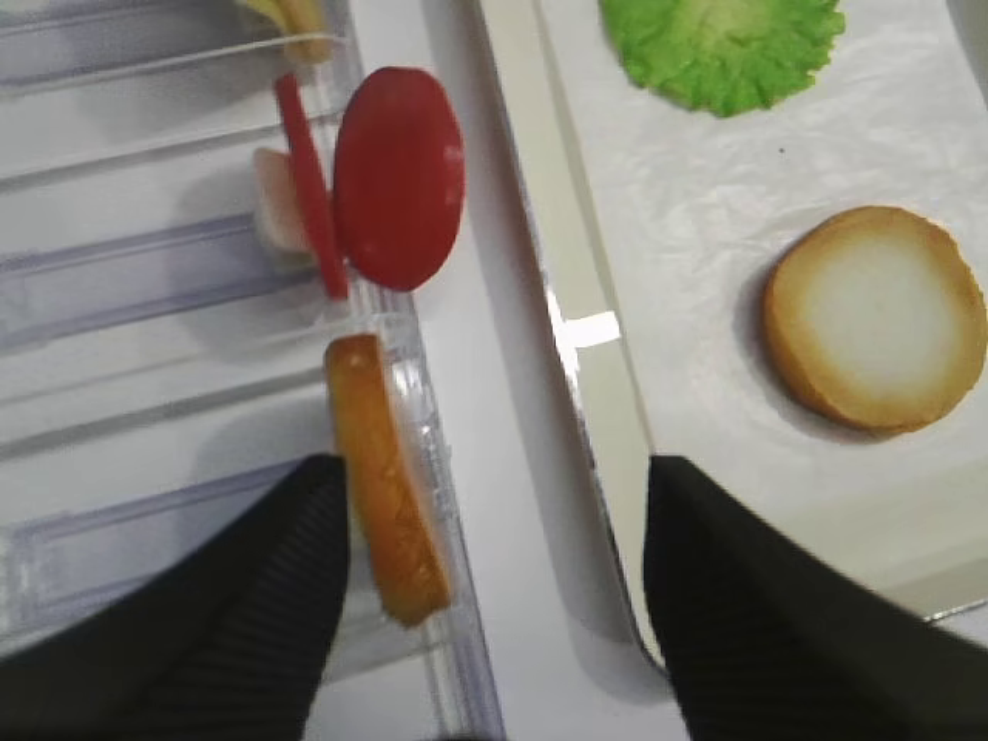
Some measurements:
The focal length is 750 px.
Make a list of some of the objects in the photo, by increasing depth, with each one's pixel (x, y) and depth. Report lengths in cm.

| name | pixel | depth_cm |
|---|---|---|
| red tomato slice | [315, 206] | 25.4 |
| red tomato slice | [399, 173] | 27.7 |
| white tray | [161, 371] | 31.2 |
| brown bread bun | [876, 320] | 32.1 |
| white tray | [658, 226] | 33.9 |
| green lettuce leaf | [723, 57] | 35.7 |

